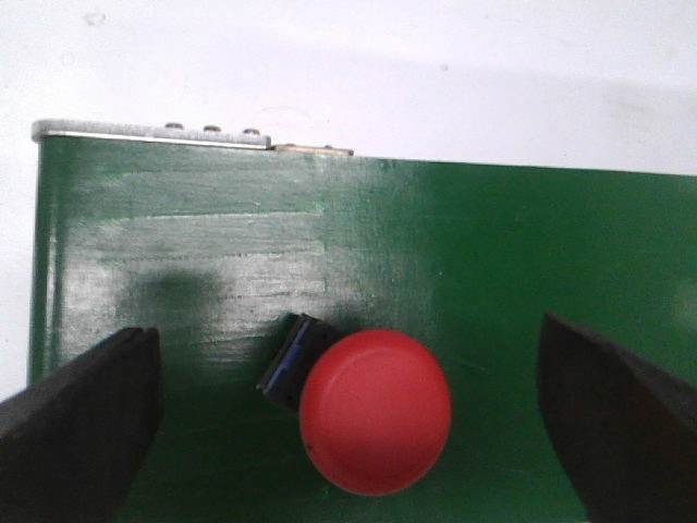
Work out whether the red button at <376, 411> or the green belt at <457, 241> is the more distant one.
The green belt.
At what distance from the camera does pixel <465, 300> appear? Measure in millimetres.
Around 218 millimetres.
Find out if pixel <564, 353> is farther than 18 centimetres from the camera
No.
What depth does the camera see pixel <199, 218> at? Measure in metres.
Around 0.193 metres.
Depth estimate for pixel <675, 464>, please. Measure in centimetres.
Around 7.5 centimetres.
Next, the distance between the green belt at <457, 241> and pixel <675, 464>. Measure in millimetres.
Around 147 millimetres.
